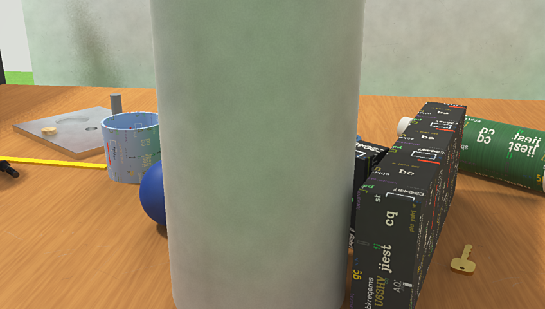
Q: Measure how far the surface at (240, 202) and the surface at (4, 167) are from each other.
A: 0.430 m
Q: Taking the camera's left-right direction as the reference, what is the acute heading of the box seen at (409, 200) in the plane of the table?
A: 65 deg
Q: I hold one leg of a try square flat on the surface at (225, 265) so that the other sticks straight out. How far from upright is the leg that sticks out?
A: 90 deg
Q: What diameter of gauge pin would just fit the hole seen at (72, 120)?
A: 0.050 m
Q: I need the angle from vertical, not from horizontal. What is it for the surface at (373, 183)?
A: 90 deg
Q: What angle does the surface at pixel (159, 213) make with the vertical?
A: 14 deg
